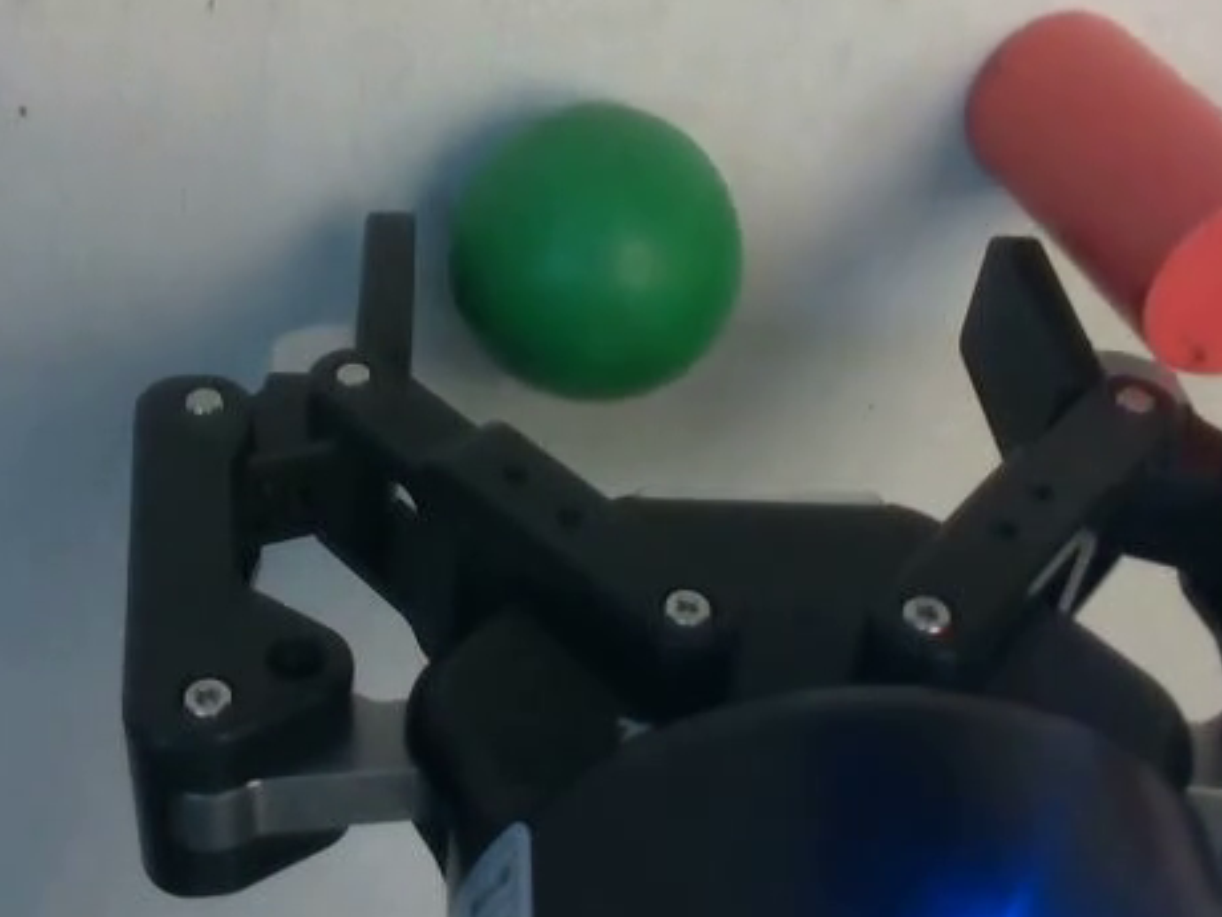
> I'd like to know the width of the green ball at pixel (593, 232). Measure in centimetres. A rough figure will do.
4
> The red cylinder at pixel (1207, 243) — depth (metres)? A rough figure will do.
0.21
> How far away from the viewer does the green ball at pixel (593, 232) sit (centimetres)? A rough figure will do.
22
